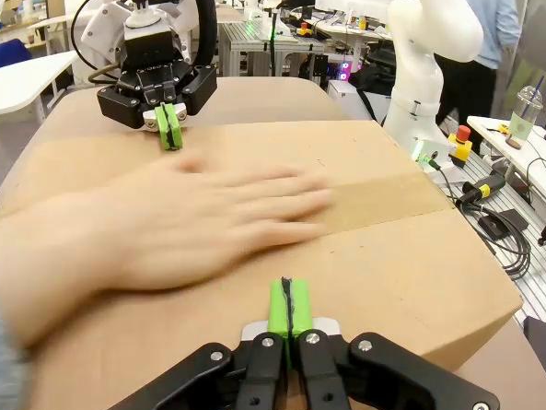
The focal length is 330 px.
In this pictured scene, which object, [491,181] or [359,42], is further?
[359,42]

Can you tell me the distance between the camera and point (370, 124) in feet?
1.097

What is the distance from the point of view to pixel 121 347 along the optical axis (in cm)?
13.4

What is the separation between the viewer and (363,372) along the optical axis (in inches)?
3.65

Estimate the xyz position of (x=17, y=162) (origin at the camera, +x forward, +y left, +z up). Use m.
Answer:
(0.418, 0.406, 0.068)

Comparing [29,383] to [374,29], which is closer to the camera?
[29,383]

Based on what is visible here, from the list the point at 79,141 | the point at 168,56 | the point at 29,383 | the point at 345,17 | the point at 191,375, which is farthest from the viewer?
the point at 345,17

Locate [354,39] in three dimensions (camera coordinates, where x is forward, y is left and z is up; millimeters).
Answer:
(2110, -583, 1168)

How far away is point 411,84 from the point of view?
630 millimetres

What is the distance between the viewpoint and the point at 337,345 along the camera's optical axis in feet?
0.343

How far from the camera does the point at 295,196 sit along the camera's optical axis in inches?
8.58

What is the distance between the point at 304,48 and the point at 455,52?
1626 mm

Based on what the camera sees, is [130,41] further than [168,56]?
No

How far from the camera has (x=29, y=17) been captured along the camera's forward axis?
8.841 feet

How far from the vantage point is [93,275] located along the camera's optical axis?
14.0cm

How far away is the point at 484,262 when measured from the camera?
19.5 cm

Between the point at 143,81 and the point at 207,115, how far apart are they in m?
0.280

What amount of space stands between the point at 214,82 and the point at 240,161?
4.55 inches

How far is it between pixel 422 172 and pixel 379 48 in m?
2.219

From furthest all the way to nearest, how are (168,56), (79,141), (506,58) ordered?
(506,58) → (168,56) → (79,141)

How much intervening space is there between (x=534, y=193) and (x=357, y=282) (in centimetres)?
86.0

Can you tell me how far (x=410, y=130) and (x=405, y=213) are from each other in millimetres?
521

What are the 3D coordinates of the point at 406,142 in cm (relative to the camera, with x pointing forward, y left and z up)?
(69.6, -29.8, 13.9)
